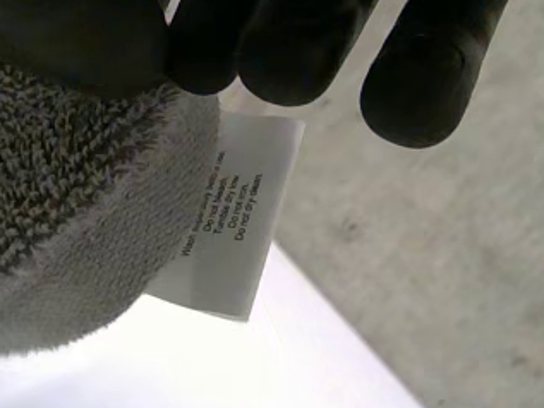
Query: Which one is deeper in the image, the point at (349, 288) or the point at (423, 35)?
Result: The farther one is the point at (349, 288).
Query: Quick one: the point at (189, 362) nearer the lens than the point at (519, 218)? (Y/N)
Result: Y
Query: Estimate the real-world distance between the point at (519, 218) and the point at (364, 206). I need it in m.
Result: roughly 0.148 meters
